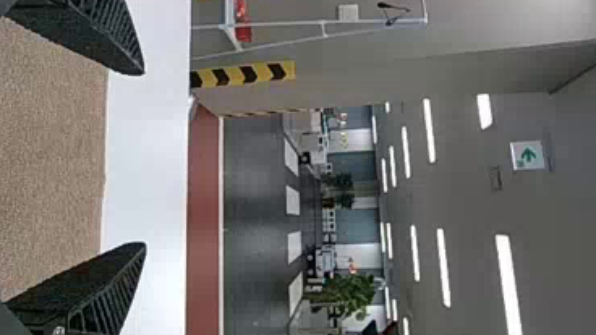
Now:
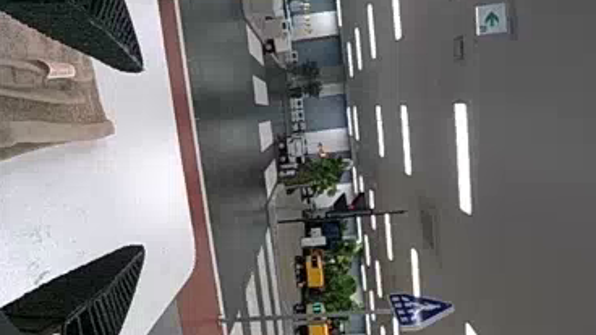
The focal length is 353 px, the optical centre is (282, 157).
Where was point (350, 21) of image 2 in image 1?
[385, 140]
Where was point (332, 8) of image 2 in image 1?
[368, 126]
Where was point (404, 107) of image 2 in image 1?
[440, 231]
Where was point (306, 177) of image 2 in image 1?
[334, 295]
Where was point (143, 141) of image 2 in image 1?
[142, 313]
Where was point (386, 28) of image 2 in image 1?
[420, 150]
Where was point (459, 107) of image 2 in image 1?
[501, 239]
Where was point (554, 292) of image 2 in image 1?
out of view
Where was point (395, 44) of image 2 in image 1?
[429, 167]
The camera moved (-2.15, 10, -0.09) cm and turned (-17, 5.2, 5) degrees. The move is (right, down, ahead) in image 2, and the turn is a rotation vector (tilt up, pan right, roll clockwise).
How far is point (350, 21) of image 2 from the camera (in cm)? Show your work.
Same point in image 1: (385, 140)
Lens distortion: small
Without the rotation = (385, 140) rotated by (17, -5.2, -5) degrees = (350, 24)
Disparity in y = 24 - 21 = 3 px, too small to triangulate
Depth by eye ≈ 1040.4 cm
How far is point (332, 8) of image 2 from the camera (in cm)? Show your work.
Same point in image 1: (368, 126)
Lens distortion: small
Without the rotation = (368, 126) rotated by (17, -5.2, -5) degrees = (332, 9)
Disparity in y = 9 - 8 = 1 px, too small to triangulate
Depth by eye ≈ 1071.9 cm
